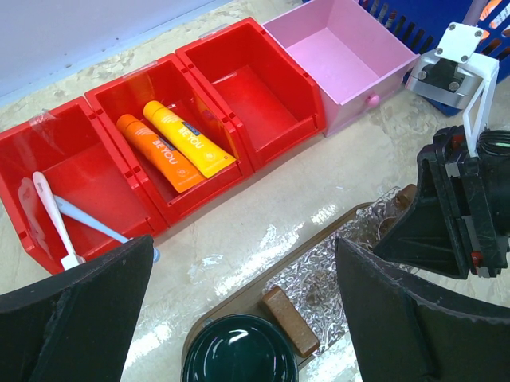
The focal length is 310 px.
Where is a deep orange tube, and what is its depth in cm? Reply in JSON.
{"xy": [155, 153], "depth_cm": 37.4}
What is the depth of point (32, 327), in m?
0.07
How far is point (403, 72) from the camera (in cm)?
43.8
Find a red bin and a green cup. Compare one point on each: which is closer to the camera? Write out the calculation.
Red bin: at (255, 104), depth ≈ 46.0 cm
Green cup: at (240, 350), depth ≈ 29.8 cm
Depths: 29.8 < 46.0
Closer to the camera: green cup
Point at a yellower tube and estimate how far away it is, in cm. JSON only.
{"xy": [189, 138], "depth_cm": 38.9}
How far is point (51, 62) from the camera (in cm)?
47.5
